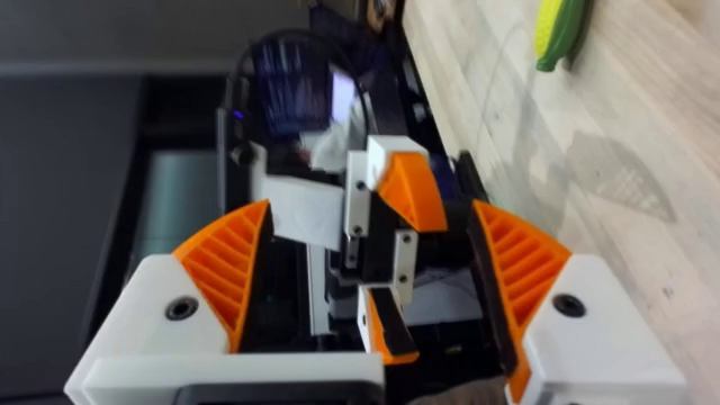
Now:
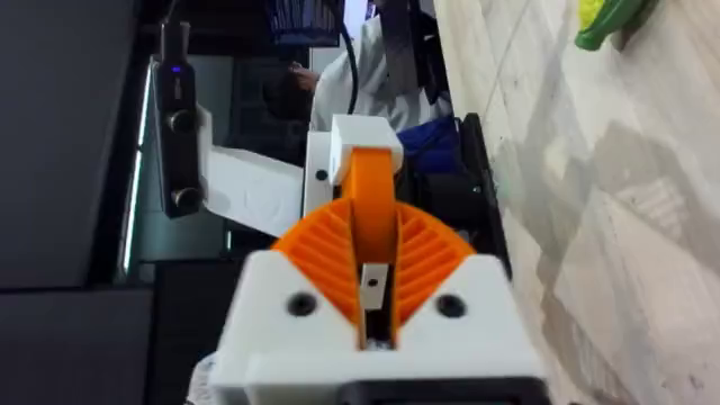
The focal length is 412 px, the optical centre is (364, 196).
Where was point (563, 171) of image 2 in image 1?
[545, 177]
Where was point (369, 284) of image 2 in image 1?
[400, 279]
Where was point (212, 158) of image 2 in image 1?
[265, 183]
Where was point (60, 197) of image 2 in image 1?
[59, 291]
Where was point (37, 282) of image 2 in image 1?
[29, 384]
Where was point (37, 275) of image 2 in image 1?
[30, 375]
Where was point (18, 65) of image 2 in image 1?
[26, 167]
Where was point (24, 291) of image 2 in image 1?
[14, 395]
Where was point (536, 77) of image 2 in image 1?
[512, 108]
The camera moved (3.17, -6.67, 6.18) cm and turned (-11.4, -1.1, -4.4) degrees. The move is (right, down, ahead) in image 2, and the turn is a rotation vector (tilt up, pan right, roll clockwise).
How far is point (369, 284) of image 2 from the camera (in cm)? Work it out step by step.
Same point in image 1: (400, 279)
Lens distortion: small
With the camera's turn undone = (400, 279) rotated by (11.4, 1.1, 4.4) degrees = (404, 199)
Disparity in y = 199 - 284 = -85 px
Pixels from centre = 199 - 196 = 3 px
Depth = (focal length * move down - pixels from centre * move ahead) / disparity = (412 * (-6.67) - 3 * 6.18) / (-85) = (-2748.04 - 18.54) / (-85) = -2766.58 / (-85) = 32.5 cm
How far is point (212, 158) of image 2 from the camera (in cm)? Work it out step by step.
Same point in image 1: (265, 183)
Lens distortion: small
With the camera's turn undone = (265, 183) rotated by (11.4, 1.1, 4.4) degrees = (275, 92)
Disparity in y = 92 - 158 = -66 px
Pixels from centre = 92 - 196 = -104 px
Depth = (focal length * move down - pixels from centre * move ahead) / disparity = (412 * (-6.67) - (-104) * 6.18) / (-66) = (-2748.04 - (-642.72)) / (-66) = -2105.32 / (-66) = 31.9 cm
